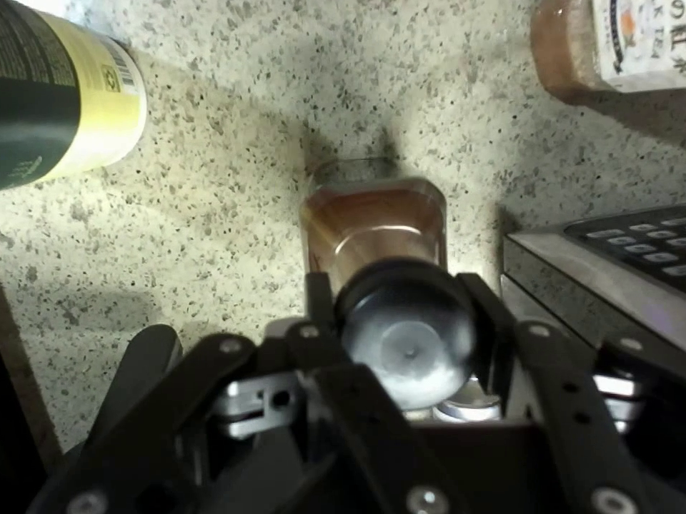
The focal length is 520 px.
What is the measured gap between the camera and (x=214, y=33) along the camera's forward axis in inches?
12.37

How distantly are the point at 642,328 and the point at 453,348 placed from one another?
97 mm

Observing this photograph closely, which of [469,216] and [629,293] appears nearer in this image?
[629,293]

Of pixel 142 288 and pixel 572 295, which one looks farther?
pixel 142 288

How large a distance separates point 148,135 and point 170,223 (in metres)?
0.059

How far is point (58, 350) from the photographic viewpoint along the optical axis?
36.2cm

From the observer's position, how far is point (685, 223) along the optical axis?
27.7cm

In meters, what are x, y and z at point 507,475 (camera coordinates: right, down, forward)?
(0.026, 0.036, 0.087)

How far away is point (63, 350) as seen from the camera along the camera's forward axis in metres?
0.362

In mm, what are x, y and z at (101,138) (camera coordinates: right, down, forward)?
(-123, -61, 258)

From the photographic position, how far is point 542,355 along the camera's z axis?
0.118 meters

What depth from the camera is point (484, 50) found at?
328 mm

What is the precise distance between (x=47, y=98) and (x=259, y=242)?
0.571ft

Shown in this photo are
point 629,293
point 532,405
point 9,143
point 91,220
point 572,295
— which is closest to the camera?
point 532,405

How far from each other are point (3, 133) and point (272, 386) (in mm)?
134

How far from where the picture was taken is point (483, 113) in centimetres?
33.8

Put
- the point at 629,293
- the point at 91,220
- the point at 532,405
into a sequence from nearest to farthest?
the point at 532,405, the point at 629,293, the point at 91,220

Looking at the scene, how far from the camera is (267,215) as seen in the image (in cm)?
34.6

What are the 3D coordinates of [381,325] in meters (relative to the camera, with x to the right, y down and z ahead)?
(0.010, 0.019, 0.143)

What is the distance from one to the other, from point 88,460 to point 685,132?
38.7 centimetres

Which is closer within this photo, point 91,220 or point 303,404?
point 303,404

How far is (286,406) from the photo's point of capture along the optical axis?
0.119m

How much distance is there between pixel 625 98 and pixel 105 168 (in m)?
0.332
